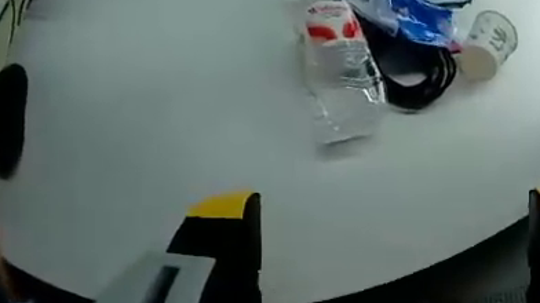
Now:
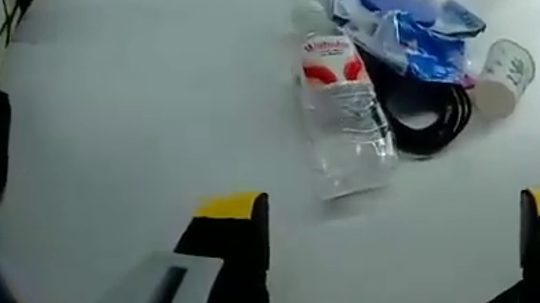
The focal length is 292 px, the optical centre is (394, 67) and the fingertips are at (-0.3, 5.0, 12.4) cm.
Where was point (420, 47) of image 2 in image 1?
[411, 14]
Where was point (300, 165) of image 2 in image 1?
[301, 114]
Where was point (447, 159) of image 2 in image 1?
[433, 113]
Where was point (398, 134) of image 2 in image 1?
[390, 89]
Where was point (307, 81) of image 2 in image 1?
[311, 39]
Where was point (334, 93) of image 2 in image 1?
[334, 48]
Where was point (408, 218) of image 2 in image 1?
[398, 163]
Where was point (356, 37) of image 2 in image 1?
[352, 4]
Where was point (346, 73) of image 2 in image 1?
[344, 32]
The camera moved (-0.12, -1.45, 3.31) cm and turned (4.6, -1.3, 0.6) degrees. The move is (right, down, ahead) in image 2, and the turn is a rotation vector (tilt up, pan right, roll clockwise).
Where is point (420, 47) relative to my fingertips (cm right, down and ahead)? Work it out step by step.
Same point in image 1: (411, 14)
Lens distortion: small
With the camera's turn undone = (411, 14) rotated by (-4.6, 1.3, -0.6) degrees = (417, 38)
Disparity in y = 38 − 47 = -9 px, too small to triangulate
Depth ≈ 31.0 cm
Right of the camera = (x − centre x) × depth ÷ focal length = (420 − 394) × 31.0 ÷ 292 = 2.8 cm
Down from the camera = (y − centre y) × depth ÷ focal length = (47 − 67) × 31.0 ÷ 292 = -2.1 cm
Offset = (right, down, depth) − fingertips = (2.8, -2.1, 31.0) − (-0.3, 5.0, 12.4) = (3.1, -7.1, 18.6) cm
Would the fingertips close on that exact spot? no
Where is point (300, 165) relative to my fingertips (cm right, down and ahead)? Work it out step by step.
Same point in image 1: (301, 114)
Lens distortion: too large to triangulate
Depth ≈ 20.1 cm
Right of the camera ≈ -7.0 cm
Down from the camera ≈ 7.4 cm
Offset = (right, down, depth) − fingertips = (-7.0, 7.4, 20.1) − (-0.3, 5.0, 12.4) = (-6.7, 2.4, 7.7) cm
Would the fingertips close on that exact spot? no
